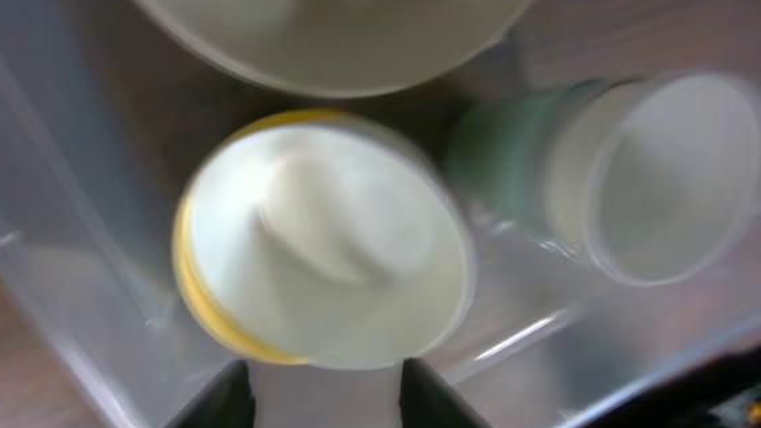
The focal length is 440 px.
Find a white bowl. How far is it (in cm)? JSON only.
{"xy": [651, 166], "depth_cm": 19.0}
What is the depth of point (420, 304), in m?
0.20
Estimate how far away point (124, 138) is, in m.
0.23
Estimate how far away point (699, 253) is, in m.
0.17
